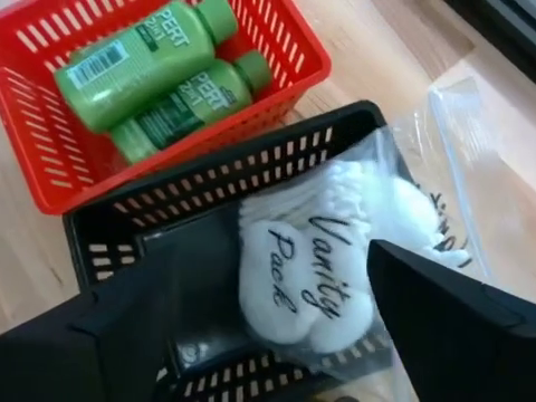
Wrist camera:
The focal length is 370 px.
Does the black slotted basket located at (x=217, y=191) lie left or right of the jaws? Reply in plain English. The black slotted basket located at (x=217, y=191) lies to the gripper's left.
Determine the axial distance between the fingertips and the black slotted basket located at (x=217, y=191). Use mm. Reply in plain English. Measured along the approach axis, the fingertips are short of the black slotted basket located at (x=217, y=191) by 93 millimeters.
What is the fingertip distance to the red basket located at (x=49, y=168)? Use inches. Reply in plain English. The red basket located at (x=49, y=168) sits 5.3 inches from the gripper's fingertips.
